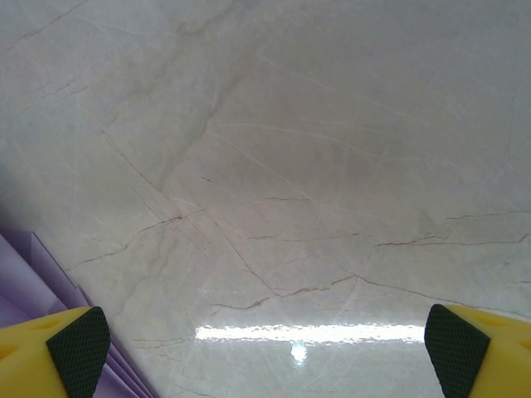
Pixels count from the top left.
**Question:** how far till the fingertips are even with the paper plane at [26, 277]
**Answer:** About 7.9 cm

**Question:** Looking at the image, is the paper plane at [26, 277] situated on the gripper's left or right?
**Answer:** Left

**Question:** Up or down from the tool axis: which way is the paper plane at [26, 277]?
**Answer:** Down

